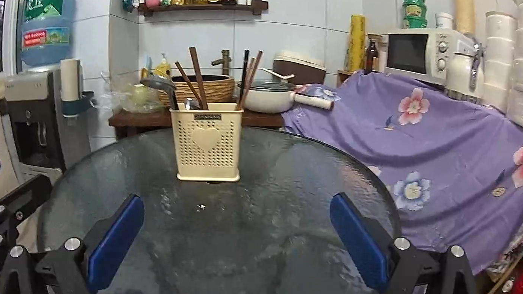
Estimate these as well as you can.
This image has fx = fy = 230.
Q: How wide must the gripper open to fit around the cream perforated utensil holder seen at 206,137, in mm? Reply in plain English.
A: The breadth of the cream perforated utensil holder seen at 206,137 is about 135 mm.
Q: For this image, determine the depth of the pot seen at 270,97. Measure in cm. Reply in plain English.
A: From the viewpoint of this photo, the pot seen at 270,97 is 98.9 cm away.
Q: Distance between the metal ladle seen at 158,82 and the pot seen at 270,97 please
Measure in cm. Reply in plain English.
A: Straight-line distance, the metal ladle seen at 158,82 to the pot seen at 270,97: 66.5 cm.
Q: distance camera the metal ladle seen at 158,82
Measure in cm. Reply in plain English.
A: The distance from the camera to the metal ladle seen at 158,82 is 39.4 cm.
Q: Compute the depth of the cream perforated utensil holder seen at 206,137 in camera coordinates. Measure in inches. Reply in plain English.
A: In camera coordinates, the cream perforated utensil holder seen at 206,137 has a depth of 18.2 in.
